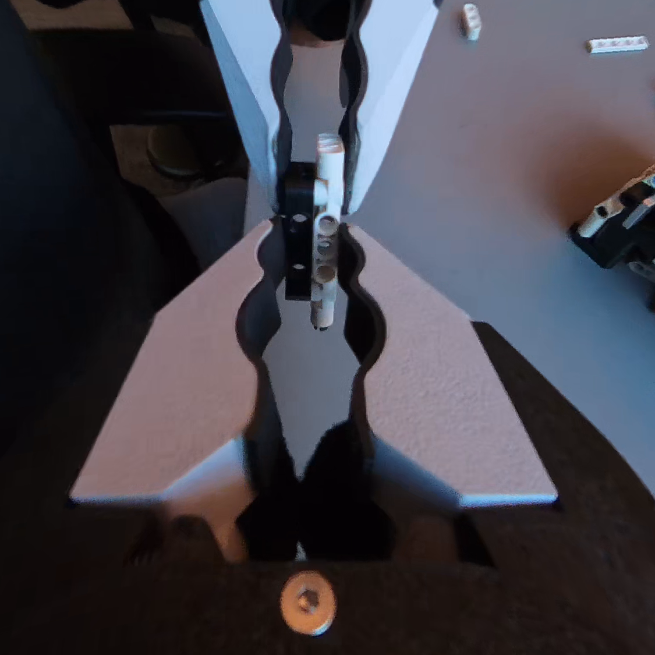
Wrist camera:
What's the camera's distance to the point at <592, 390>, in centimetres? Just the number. 21.0
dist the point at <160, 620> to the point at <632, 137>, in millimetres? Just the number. 301
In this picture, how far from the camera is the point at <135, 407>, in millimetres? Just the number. 78
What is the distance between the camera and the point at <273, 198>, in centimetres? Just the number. 13.9
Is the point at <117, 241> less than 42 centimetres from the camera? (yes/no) yes
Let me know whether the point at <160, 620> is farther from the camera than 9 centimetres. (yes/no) no
